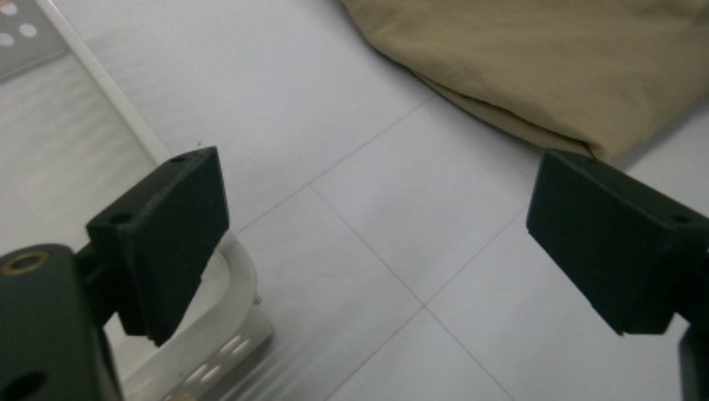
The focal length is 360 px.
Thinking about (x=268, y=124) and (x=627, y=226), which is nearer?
(x=627, y=226)

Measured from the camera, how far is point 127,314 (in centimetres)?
6.8

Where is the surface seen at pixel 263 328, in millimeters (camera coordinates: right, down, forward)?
(-38, 53, 152)

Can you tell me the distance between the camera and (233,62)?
0.261 meters

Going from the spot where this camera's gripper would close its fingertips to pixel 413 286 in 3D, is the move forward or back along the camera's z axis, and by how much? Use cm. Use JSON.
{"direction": "forward", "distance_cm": 7.2}

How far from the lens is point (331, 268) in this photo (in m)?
0.184

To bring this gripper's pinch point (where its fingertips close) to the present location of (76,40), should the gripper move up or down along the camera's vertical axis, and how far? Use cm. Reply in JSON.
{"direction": "up", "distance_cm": 6.1}

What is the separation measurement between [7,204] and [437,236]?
23.7 centimetres

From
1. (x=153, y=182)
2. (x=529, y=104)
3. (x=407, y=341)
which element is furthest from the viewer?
(x=529, y=104)

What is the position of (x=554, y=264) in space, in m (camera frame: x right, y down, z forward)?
(0.103, 0.033, 0.186)

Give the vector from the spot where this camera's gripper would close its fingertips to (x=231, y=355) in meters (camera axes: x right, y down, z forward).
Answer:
(-0.053, 0.065, 0.033)

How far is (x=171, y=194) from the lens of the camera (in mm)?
73

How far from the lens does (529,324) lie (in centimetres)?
17.1

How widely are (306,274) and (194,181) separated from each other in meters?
0.109

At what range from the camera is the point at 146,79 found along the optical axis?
0.251 metres

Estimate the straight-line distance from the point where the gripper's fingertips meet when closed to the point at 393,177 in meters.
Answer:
0.106

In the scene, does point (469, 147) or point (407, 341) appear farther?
point (469, 147)

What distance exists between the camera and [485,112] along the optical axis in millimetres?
221

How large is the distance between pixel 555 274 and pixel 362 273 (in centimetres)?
9.8

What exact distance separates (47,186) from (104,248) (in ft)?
0.645

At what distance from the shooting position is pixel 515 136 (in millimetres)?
214

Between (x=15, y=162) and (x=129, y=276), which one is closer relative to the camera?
(x=129, y=276)

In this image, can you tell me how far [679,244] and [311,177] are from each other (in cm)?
17.2

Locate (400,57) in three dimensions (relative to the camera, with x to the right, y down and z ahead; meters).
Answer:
(0.031, -0.097, 0.245)

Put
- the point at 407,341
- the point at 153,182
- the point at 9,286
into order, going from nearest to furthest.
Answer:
the point at 9,286 → the point at 153,182 → the point at 407,341

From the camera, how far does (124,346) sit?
164mm

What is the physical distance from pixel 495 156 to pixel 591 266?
0.153 m
